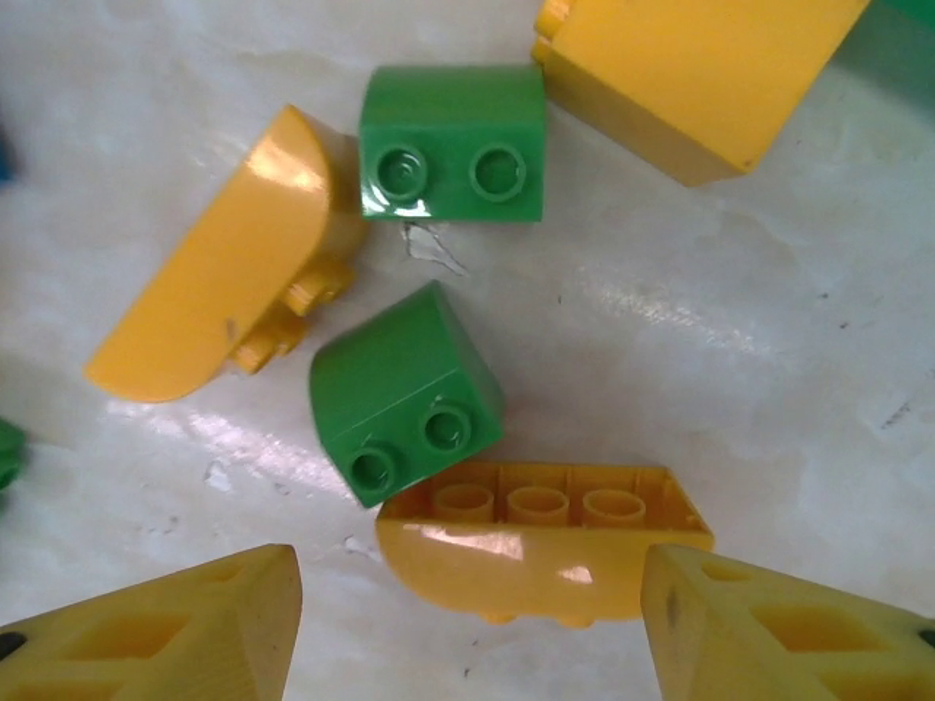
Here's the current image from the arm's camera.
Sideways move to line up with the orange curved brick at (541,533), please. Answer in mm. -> 13 mm right
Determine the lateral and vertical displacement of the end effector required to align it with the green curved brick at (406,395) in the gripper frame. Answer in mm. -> 12 mm left and 20 mm up
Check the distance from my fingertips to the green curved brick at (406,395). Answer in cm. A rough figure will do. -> 3 cm
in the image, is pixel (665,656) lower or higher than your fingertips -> lower
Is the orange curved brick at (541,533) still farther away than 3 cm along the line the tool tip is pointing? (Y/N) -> N
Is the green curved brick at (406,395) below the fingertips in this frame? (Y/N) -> N
